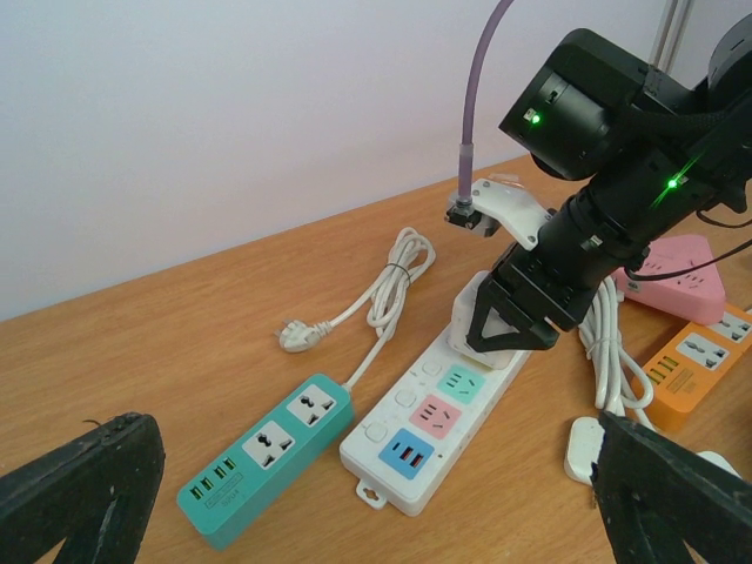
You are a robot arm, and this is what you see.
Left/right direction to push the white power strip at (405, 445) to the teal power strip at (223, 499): left.
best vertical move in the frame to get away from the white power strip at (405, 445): up
